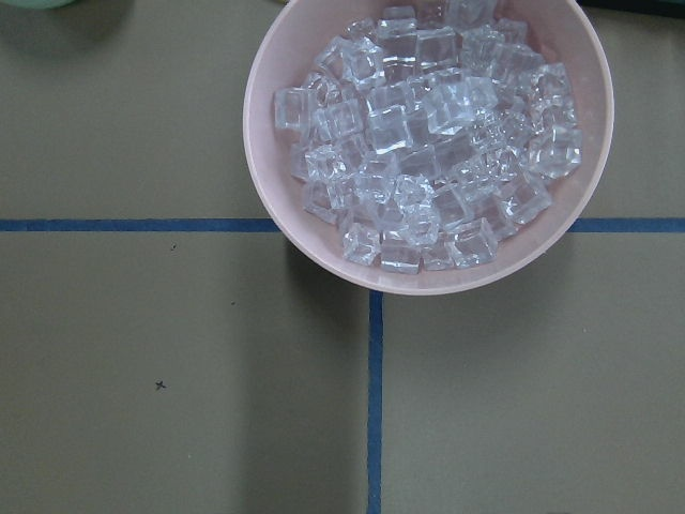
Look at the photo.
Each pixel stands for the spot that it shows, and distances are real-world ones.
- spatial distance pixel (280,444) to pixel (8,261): 270 millimeters
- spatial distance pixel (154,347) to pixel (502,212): 278 millimeters
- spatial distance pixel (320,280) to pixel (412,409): 117 millimeters
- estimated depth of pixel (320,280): 375 millimeters
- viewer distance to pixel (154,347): 388 millimeters
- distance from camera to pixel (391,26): 313 millimeters
